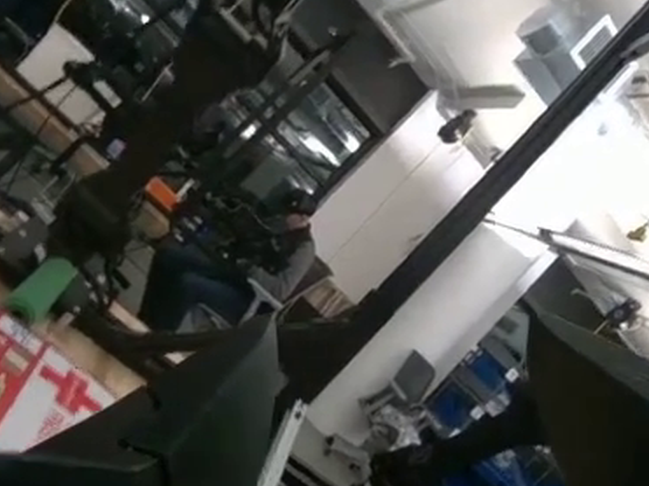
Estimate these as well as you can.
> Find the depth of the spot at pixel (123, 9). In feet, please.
13.6 feet
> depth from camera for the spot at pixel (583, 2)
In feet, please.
9.5 feet
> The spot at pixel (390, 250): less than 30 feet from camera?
yep
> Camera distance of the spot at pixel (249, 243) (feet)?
8.4 feet
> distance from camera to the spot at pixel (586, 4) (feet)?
9.4 feet
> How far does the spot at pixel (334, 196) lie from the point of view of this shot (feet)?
16.0 feet
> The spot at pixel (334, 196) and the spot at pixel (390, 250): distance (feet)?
2.2 feet
